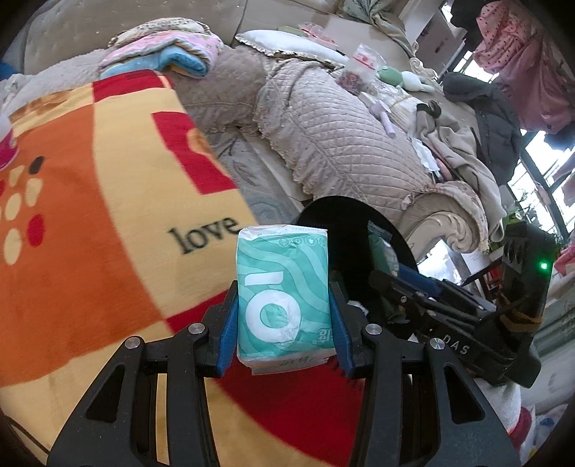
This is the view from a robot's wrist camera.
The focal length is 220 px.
- point column 349, row 317 range from camera: 8.8 cm
- nearer item, point column 389, row 184 vs point column 345, row 271: point column 345, row 271
- point column 267, row 196 depth estimate: 91.1 cm
- farther from camera (point column 228, row 123 vs point column 280, row 420): point column 228, row 123
